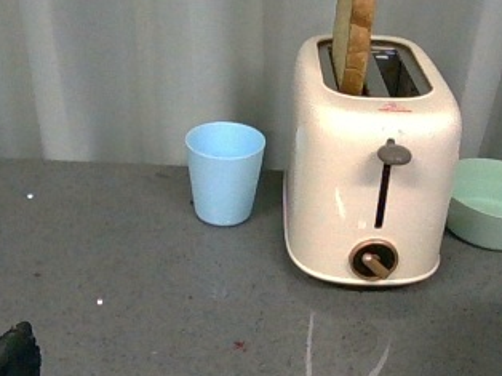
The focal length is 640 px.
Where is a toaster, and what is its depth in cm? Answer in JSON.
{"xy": [376, 154], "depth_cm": 48.5}
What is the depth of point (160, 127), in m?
0.736
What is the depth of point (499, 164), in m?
0.705
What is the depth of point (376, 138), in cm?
48.1
